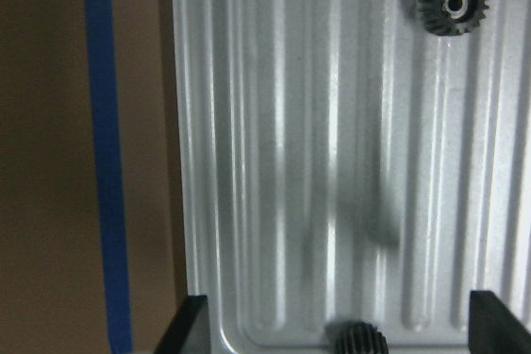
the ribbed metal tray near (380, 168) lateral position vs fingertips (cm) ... right 1.8
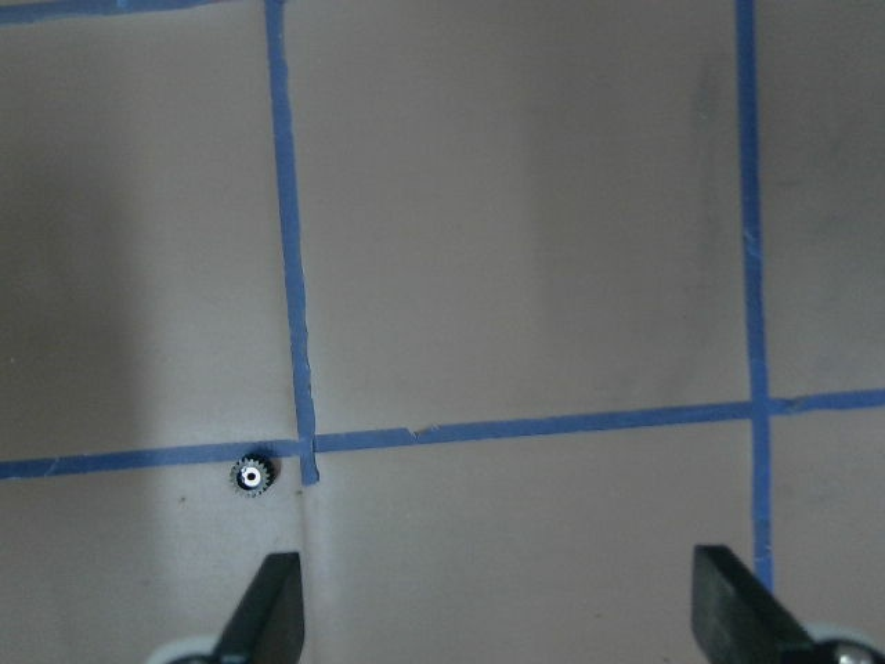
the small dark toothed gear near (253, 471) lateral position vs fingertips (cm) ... left 11.6
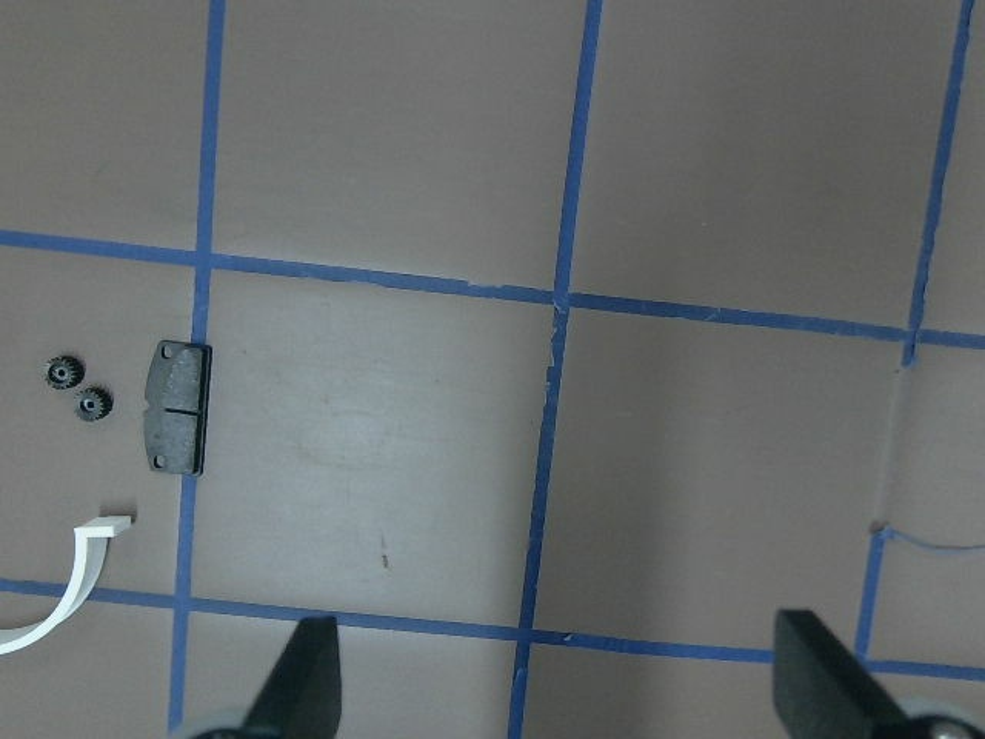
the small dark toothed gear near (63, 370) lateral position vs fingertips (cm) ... left 30.4
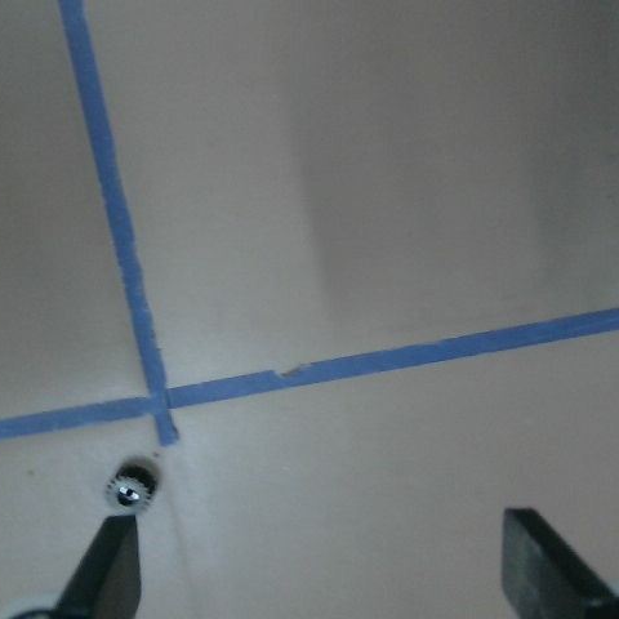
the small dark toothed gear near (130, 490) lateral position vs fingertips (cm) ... left 8.0
